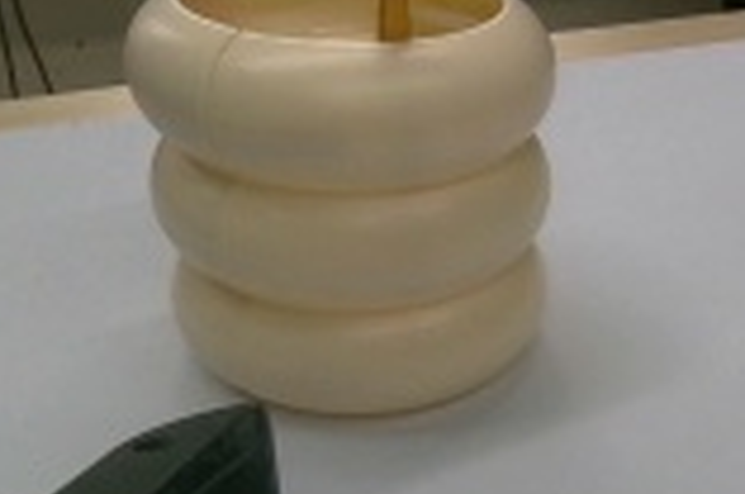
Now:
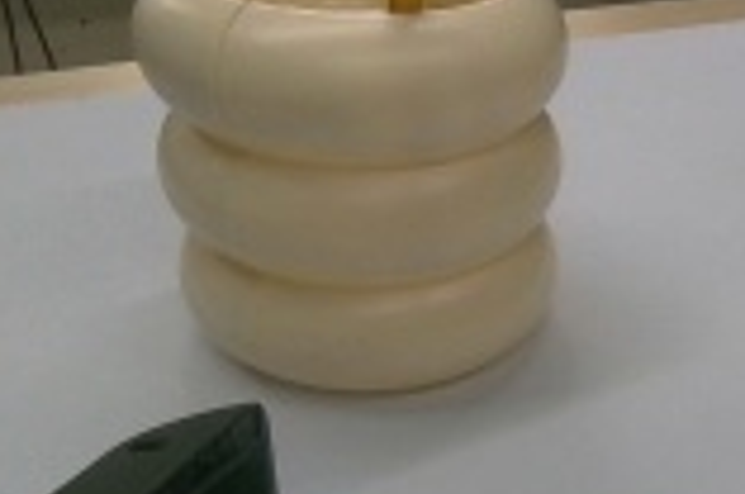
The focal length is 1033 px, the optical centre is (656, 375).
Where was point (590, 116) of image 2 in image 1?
[581, 137]
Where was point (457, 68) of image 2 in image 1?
[446, 96]
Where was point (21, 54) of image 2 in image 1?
[17, 78]
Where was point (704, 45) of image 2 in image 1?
[694, 66]
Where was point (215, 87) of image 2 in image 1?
[207, 116]
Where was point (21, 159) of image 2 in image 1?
[16, 184]
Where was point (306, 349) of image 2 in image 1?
[297, 372]
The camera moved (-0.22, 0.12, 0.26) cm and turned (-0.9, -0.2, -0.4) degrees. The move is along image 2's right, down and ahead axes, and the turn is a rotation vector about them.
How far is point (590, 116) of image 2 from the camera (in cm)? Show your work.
Match in image 1: (581, 137)
Lens distortion: small
Corrected for the turn = (581, 137) rotated by (0.9, 0.2, 0.4) degrees = (586, 119)
Disparity in x = 586 - 590 = -4 px, too small to triangulate
Estimated depth ≈ 43.7 cm
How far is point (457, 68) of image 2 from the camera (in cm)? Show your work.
Match in image 1: (446, 96)
Lens distortion: small
Corrected for the turn = (446, 96) rotated by (0.9, 0.2, 0.4) degrees = (451, 77)
Disparity in y = 77 - 68 = 9 px, too small to triangulate
Estimated depth ≈ 22.7 cm
